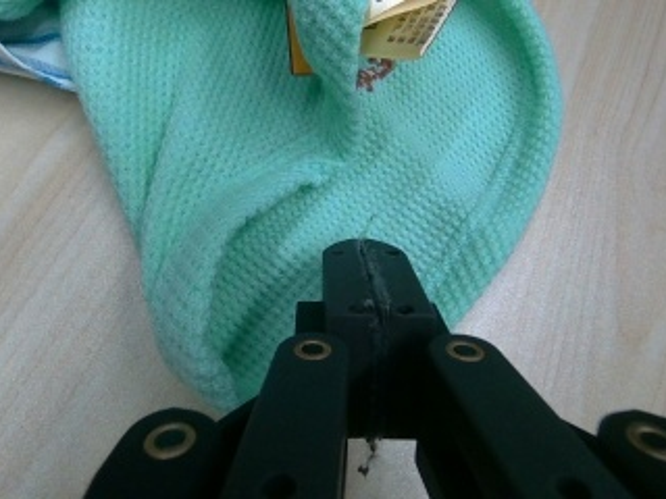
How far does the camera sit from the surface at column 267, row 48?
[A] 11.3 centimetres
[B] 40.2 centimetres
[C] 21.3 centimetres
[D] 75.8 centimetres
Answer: A
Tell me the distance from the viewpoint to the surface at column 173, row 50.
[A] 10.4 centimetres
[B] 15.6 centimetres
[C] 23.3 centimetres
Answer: A
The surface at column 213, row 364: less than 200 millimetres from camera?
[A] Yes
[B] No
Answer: A
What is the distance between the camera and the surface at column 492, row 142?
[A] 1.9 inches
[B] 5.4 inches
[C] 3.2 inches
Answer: B
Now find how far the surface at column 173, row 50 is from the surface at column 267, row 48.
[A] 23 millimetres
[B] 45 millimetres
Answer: A
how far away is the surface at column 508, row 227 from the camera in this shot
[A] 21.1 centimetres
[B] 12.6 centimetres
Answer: B
